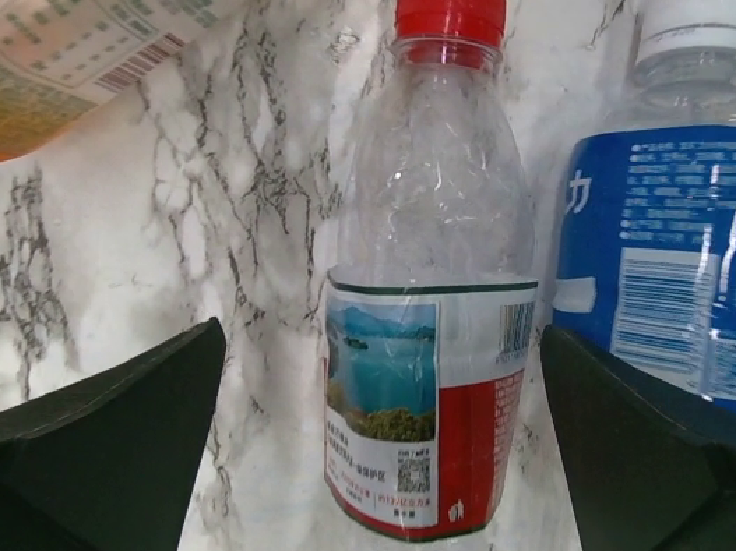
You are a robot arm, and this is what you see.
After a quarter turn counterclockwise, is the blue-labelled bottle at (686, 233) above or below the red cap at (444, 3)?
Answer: above
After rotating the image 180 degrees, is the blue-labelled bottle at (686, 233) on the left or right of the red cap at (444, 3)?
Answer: left
